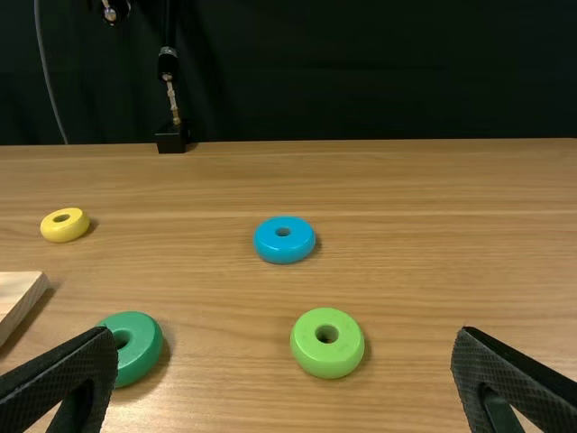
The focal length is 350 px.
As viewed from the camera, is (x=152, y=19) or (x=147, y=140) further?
(x=147, y=140)

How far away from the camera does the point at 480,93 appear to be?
63.4cm

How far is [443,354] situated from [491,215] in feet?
0.719

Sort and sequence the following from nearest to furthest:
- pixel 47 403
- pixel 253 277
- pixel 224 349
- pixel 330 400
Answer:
pixel 47 403 < pixel 330 400 < pixel 224 349 < pixel 253 277

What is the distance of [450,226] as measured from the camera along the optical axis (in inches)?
15.28

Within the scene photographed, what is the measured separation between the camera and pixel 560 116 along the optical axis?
643 millimetres

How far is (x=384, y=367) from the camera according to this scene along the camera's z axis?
251 millimetres

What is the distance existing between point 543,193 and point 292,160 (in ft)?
1.111

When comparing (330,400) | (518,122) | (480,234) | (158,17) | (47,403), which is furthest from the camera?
(518,122)

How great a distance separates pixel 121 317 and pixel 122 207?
21.6cm

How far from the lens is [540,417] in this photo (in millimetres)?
63

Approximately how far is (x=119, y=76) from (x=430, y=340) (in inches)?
27.04

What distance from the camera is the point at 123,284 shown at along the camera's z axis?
0.331m

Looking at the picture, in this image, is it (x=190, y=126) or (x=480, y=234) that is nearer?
(x=480, y=234)

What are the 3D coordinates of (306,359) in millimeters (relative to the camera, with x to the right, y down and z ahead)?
(17, 97, 238)

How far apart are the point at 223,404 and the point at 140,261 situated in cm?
18.4

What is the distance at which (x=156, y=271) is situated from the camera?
34.4 cm

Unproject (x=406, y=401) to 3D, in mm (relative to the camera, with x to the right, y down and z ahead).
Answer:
(82, 122, 230)

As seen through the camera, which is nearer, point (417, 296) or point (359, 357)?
point (359, 357)

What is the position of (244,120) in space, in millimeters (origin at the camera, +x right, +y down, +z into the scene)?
(-76, -195, 699)

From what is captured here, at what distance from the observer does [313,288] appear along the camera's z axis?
12.56 inches

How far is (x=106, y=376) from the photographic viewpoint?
0.091 metres

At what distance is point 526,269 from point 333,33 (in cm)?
48.5
